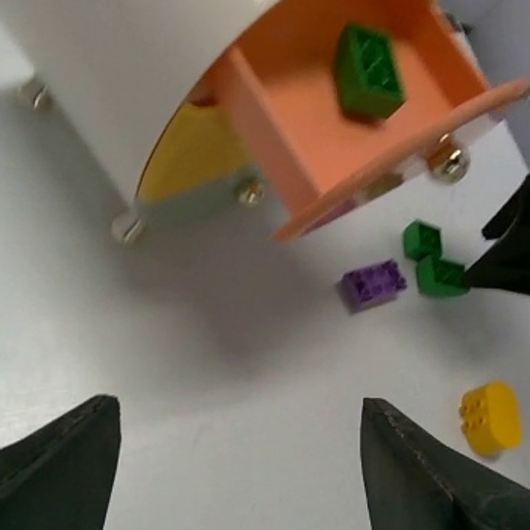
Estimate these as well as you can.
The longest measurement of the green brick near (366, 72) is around 0.05 meters.
